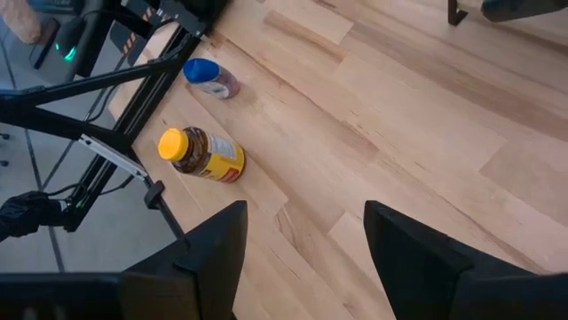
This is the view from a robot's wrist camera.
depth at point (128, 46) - 91.0 in
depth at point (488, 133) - 13.0 in
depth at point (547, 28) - 11.3 in
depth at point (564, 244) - 11.0 in
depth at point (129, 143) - 26.9 in
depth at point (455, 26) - 14.7 in
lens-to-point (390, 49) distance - 16.2 in
